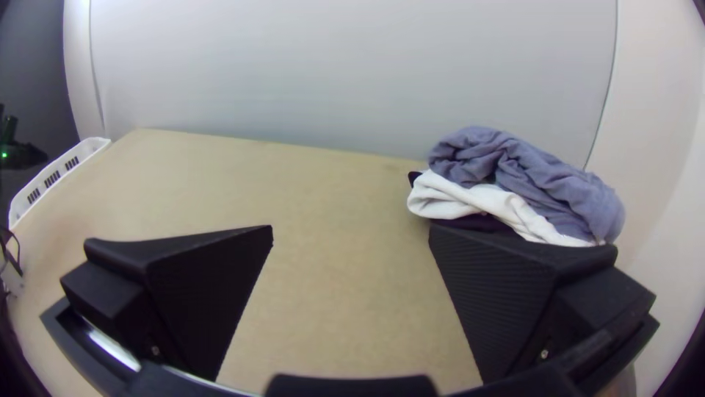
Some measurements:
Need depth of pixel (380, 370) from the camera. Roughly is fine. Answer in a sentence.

The camera is separated from pixel (380, 370) by 18 centimetres.

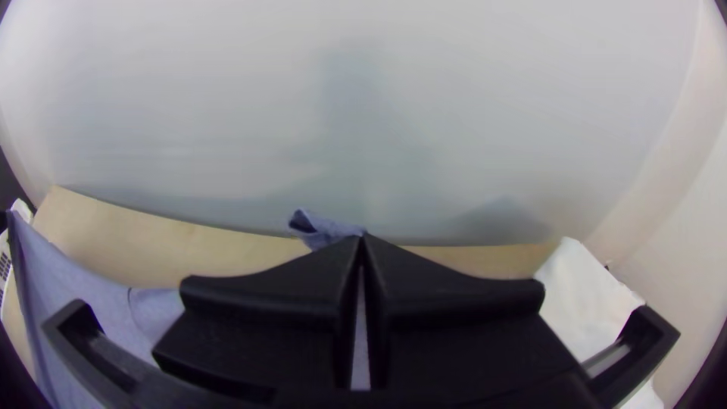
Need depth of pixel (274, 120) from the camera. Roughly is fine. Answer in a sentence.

The camera is separated from pixel (274, 120) by 26 centimetres.

